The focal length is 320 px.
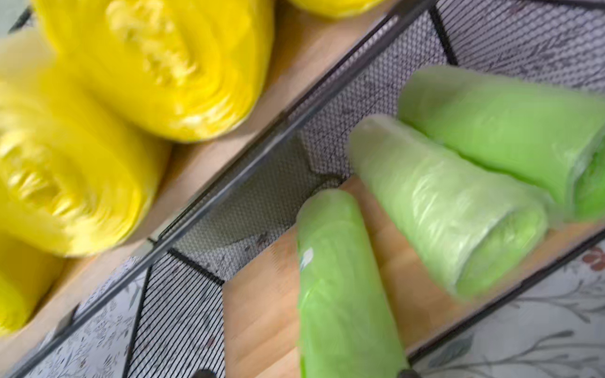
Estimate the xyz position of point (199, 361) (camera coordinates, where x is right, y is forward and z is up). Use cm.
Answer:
(-10.3, 30.5, -16.1)

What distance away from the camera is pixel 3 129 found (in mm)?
75

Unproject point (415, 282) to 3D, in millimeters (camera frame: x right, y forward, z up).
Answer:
(71, 194, -55)

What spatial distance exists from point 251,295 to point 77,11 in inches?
9.90

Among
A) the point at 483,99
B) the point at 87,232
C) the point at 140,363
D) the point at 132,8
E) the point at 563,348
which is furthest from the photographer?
the point at 140,363

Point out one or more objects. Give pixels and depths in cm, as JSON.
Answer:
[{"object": "green roll", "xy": [345, 314], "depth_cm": 15.5}]

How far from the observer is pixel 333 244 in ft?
0.641

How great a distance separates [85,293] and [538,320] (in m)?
0.206

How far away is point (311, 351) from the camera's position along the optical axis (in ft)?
0.481

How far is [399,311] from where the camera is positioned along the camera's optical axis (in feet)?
0.621

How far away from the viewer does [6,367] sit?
0.120 m

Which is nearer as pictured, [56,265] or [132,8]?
[132,8]

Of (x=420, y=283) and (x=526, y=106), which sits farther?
(x=420, y=283)

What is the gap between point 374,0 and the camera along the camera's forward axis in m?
0.075

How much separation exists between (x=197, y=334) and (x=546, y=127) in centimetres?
33.8

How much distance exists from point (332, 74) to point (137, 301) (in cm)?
49.3

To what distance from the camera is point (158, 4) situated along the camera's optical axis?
68 mm

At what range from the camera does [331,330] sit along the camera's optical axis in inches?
5.90
